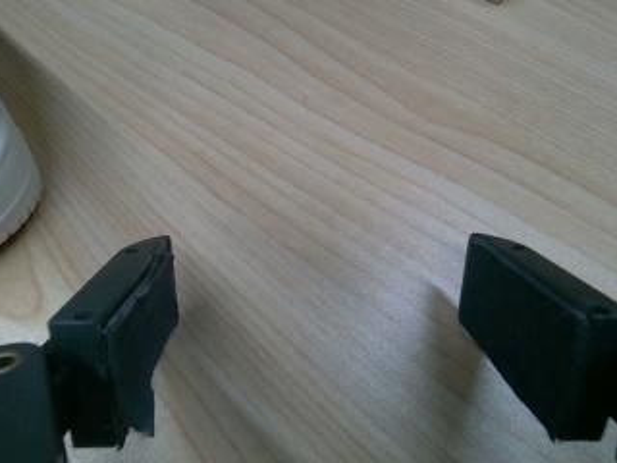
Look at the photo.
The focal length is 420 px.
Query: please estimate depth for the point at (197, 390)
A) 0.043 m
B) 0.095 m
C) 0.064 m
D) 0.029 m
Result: B
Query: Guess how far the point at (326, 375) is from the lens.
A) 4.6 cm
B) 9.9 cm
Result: B
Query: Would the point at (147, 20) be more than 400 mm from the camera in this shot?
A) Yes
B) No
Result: B
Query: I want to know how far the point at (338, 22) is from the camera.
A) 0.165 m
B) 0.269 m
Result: A
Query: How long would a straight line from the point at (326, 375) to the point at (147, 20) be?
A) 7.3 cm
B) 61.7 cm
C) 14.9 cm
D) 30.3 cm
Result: C
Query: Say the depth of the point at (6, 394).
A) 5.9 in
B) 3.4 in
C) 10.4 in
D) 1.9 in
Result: D
